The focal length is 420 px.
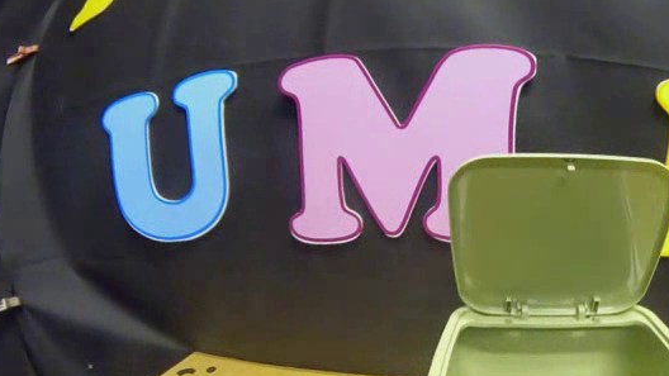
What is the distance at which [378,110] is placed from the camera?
0.545 meters

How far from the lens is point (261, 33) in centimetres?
58.8

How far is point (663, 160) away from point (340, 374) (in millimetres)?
709

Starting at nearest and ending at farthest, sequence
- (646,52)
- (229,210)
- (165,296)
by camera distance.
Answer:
(646,52)
(229,210)
(165,296)

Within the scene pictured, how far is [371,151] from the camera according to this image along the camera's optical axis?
1.835 ft

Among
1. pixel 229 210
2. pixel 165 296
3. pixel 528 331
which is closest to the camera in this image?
pixel 528 331

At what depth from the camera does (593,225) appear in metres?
0.278

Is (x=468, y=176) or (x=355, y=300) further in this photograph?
(x=355, y=300)

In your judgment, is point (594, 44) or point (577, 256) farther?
point (594, 44)

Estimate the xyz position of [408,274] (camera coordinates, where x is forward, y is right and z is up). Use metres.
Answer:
(0.582, 0.107, -0.143)

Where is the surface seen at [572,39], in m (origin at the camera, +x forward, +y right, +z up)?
(0.438, 0.278, 0.237)

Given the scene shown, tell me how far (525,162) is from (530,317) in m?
0.170

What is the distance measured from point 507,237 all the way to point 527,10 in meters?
0.363

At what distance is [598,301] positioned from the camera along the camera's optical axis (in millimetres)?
296

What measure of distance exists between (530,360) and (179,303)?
69.9 centimetres

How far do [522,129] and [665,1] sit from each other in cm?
30.9

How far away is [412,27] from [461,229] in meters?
0.344

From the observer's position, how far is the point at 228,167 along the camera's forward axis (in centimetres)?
64.7

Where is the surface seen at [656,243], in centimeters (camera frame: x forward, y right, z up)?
(25.8, 26.4, -4.5)

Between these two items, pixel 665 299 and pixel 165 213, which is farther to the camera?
pixel 165 213

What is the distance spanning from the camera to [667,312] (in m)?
0.438

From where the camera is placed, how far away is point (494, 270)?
33.0 cm

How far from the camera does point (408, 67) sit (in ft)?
1.715
